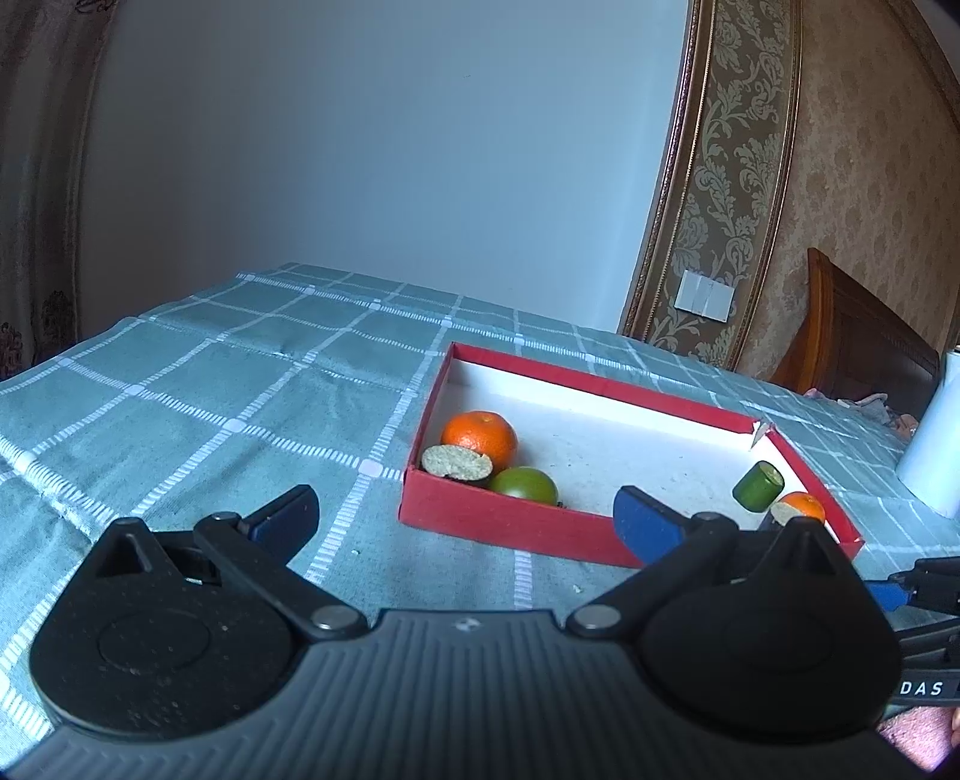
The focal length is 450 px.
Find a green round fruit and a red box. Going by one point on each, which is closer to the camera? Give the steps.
Green round fruit: pixel (528, 483), depth ≈ 20.7 cm
Red box: pixel (598, 429), depth ≈ 34.8 cm
Comparison: 20.7 < 34.8
Closer to the camera: green round fruit
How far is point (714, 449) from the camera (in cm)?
36.4
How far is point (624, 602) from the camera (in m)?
0.063
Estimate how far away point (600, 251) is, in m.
0.898
